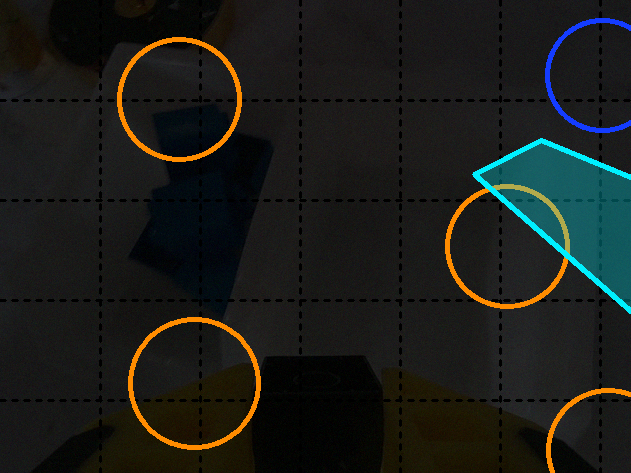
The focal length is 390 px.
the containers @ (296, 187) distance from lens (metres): 0.179
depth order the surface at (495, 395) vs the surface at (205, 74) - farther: surface at (205, 74)
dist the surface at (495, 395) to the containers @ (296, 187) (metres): 0.133
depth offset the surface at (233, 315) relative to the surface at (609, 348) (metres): -0.050
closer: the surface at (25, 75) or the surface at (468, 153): surface at (468, 153)
